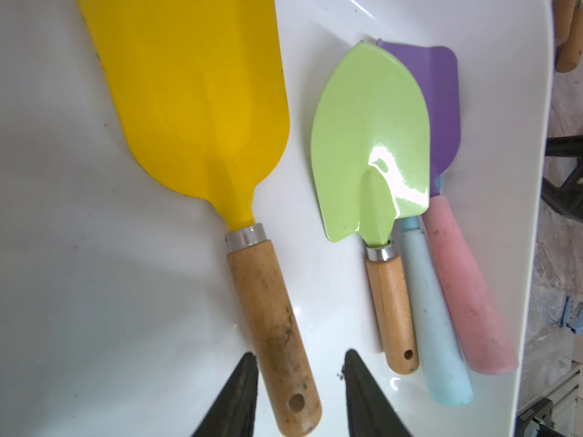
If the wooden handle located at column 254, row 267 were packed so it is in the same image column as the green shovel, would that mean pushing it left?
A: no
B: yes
A
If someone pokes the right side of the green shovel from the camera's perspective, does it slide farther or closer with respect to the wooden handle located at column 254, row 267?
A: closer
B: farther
A
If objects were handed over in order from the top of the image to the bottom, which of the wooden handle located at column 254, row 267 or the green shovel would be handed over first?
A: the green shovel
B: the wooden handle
A
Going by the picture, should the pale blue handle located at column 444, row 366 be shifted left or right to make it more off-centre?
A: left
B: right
B
